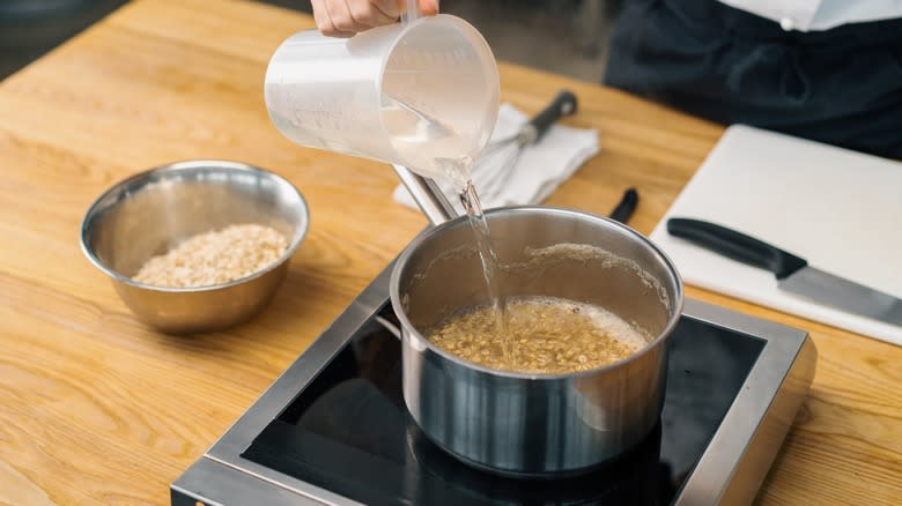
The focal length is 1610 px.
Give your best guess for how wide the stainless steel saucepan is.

0.19 metres

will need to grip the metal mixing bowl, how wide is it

0.18 metres

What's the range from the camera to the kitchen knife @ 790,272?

1.25 metres

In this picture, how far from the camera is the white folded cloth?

1.42 metres

